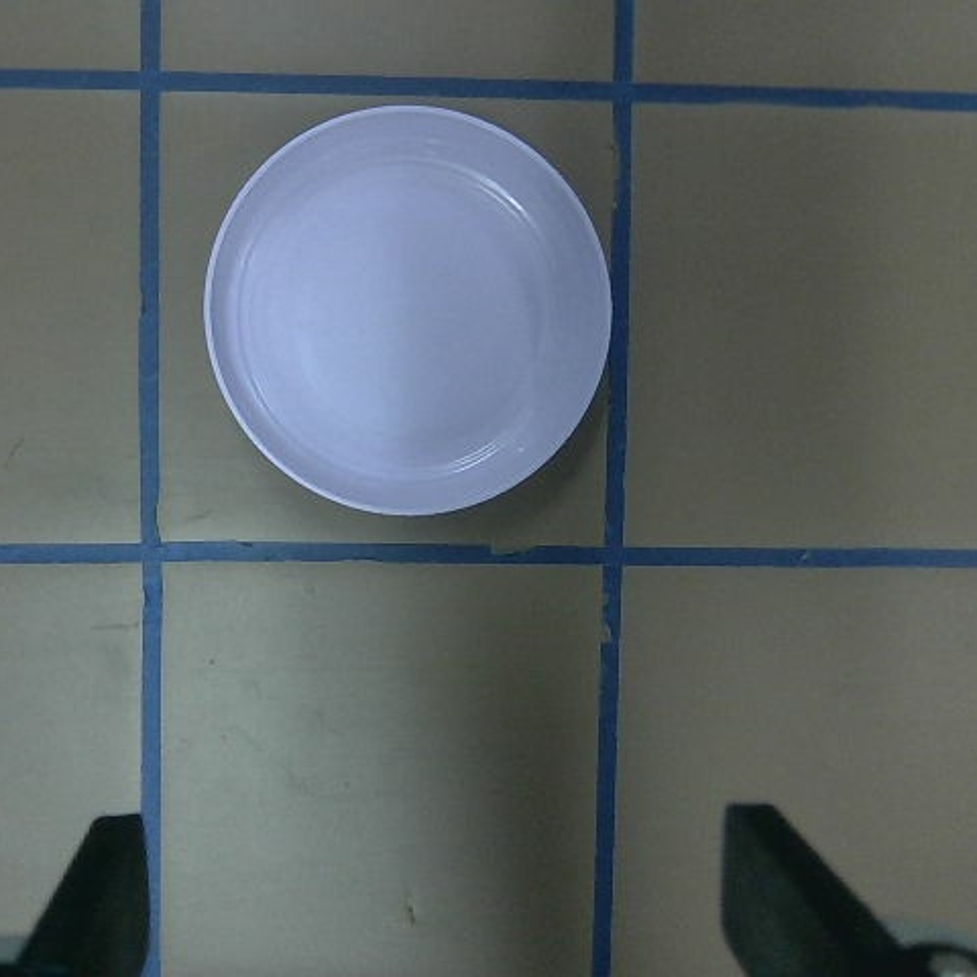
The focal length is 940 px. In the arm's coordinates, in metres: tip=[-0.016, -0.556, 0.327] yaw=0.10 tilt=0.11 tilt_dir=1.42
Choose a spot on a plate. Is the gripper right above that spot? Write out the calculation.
Plate: at (412, 306)
Going straight down, the gripper lands at: (367, 599)
Error right in the picture ≈ 0.025 m
Error up in the picture ≈ 0.153 m
Picture right, in the arm's axes = (cos(yaw), sin(yaw)) = (cos(0.10), sin(0.10)) = (0.995, 0.100)
Picture up, in the arm's axes = (-sin(yaw), cos(yaw)) = (-0.100, 0.995)
Move = error right × picture right + error up × picture up = 0.025 × (0.995, 0.100) + 0.153 × (-0.100, 0.995) = (0.010, 0.155) m
Target = tip + move = (-0.016, -0.556) + (0.010, 0.155) = (-0.006, -0.401) m
Distance to move = √(0.010² + 0.155²) = 0.155 m
Lined up (within 0.02 m)? 0.155 ≥ 0.02, so no
